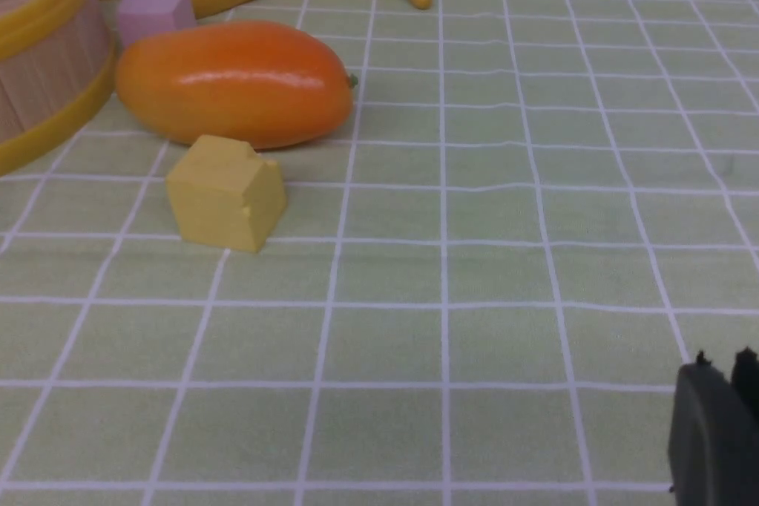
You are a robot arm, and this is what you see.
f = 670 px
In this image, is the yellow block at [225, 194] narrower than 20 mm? No
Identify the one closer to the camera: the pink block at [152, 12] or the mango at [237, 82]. The mango
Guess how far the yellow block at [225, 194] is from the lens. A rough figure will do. 284 mm
